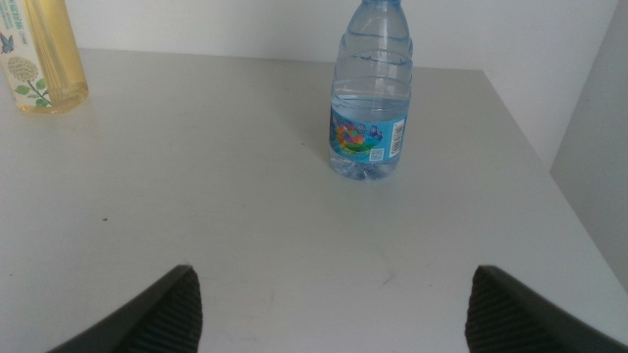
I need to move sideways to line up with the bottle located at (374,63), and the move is 0.038 m to the right.
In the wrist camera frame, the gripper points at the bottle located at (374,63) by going up.
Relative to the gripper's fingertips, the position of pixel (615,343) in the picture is lower.
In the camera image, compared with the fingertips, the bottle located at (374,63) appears higher.
